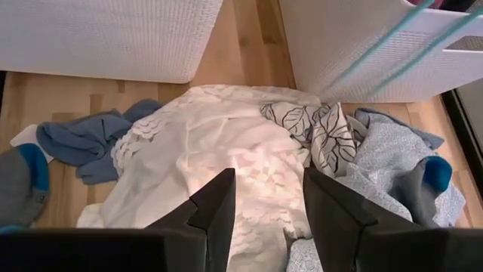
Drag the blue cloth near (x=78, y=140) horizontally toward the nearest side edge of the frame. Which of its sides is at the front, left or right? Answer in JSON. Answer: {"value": "left"}
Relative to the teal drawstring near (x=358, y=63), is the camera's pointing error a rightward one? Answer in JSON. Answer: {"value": "no"}
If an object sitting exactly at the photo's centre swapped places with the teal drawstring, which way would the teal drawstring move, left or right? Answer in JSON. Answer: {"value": "left"}
